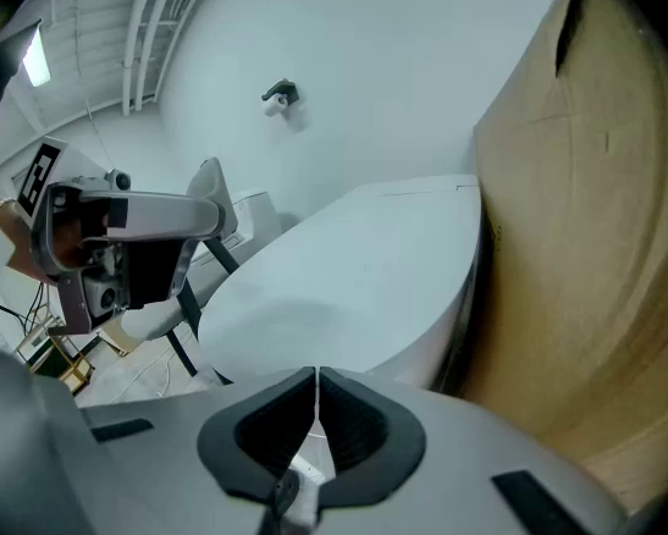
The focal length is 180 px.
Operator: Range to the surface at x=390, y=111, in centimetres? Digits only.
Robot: 61.6
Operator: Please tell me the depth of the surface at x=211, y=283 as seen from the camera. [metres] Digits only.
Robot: 0.418
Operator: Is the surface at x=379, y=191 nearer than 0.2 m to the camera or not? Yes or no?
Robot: no
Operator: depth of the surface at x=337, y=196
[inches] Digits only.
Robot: 38.6
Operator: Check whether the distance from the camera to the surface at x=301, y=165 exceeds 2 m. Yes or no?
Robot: no
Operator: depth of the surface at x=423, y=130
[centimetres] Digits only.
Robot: 59.7
